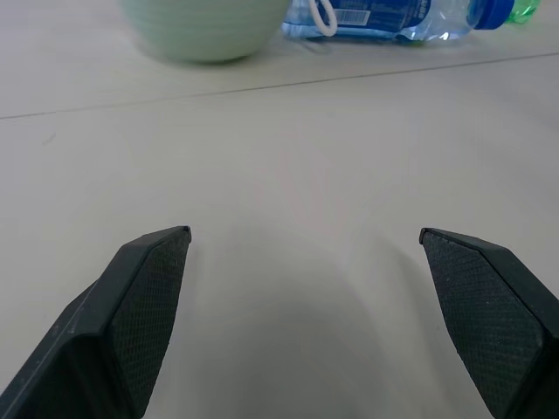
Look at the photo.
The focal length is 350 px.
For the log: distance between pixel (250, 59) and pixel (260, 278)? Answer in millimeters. 183 mm
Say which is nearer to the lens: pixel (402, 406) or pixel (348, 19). Pixel (402, 406)
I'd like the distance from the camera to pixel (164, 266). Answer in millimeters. 81 mm
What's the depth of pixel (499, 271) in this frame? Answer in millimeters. 70 mm
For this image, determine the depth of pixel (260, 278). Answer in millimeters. 117 mm
